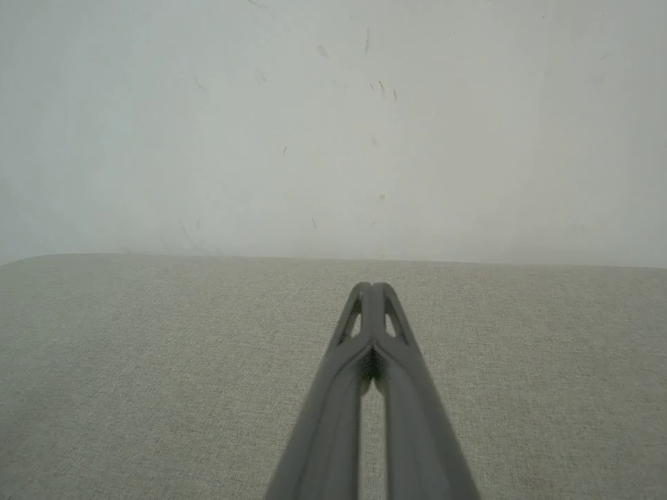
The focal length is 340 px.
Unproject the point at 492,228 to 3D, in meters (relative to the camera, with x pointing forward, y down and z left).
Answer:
(0.537, -0.036, -0.260)

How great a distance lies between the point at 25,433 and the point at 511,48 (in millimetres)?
616

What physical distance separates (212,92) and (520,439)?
1.995ft

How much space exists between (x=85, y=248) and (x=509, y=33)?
2.977 ft

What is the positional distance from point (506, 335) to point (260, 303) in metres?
0.25

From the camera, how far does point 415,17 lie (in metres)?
0.45

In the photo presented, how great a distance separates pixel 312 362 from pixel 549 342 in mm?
202

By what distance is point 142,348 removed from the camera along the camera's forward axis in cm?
32.1

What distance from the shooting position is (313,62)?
0.52 metres

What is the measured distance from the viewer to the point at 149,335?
0.34m

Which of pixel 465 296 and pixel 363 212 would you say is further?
pixel 363 212

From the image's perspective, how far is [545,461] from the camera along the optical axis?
0.18m

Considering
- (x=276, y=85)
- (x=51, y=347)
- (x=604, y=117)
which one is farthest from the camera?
(x=276, y=85)

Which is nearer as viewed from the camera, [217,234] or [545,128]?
[545,128]

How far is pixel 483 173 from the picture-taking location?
1.663 ft

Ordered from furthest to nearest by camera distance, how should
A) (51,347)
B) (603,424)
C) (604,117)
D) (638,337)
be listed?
1. (604,117)
2. (51,347)
3. (638,337)
4. (603,424)

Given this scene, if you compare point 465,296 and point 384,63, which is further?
point 384,63

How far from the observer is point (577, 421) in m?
0.20

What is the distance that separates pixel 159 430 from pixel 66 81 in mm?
670

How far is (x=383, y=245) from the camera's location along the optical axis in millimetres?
610

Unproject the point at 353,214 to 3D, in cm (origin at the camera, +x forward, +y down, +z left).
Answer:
(60.0, -6.2, -3.6)

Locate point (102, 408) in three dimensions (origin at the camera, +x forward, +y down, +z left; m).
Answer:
(0.257, 0.114, 0.165)

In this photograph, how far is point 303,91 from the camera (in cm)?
53.6
